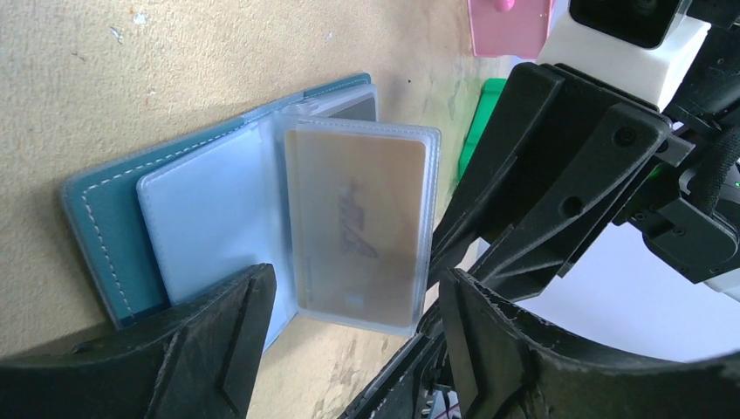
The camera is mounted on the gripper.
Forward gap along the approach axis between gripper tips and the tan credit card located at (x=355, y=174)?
Approximately 2.4 cm.
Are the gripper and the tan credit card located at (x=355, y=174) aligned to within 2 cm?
No
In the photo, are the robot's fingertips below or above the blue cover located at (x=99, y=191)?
The robot's fingertips appear below the blue cover located at (x=99, y=191) in the photo.
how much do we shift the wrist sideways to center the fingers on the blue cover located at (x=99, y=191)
Approximately 5.9 cm left.
